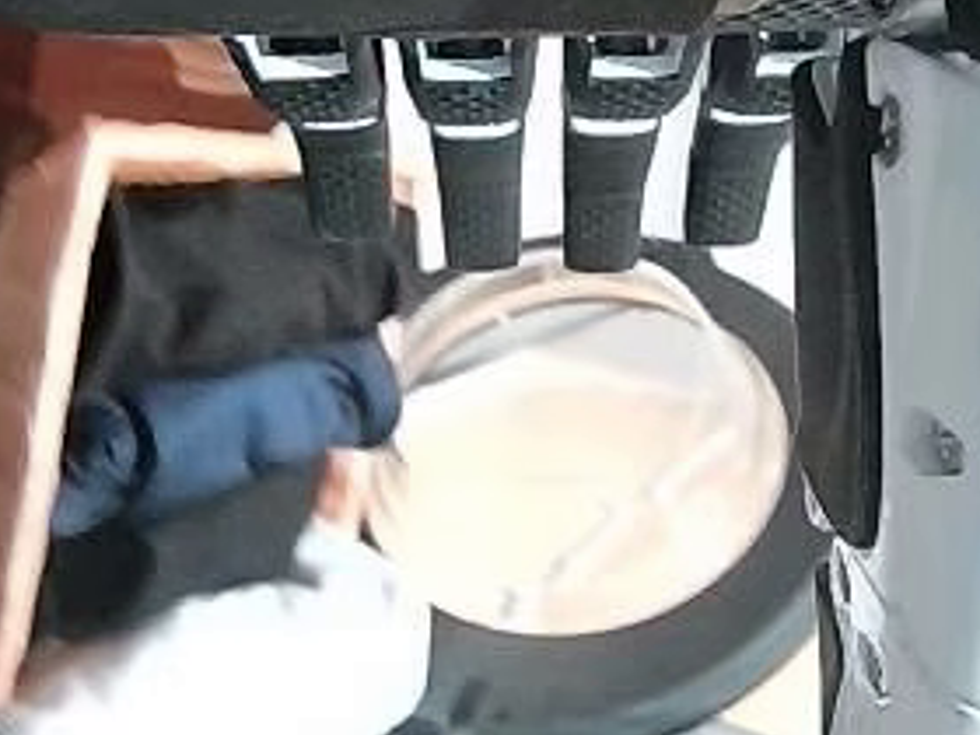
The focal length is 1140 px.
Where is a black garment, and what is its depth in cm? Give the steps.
Pixel: (215, 278)
Edge pixels: (227, 183), (241, 364)
Size in the image = sqrt((241 - 227)^2 + (364 - 183)^2) = 182 px
True size ≈ 7.5 cm
Depth = focal length * true size / size in the image = 1140 * 7.5 / 182 = 47.0 cm
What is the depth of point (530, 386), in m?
0.737
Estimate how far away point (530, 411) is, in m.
0.738
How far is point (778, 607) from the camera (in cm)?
62.9
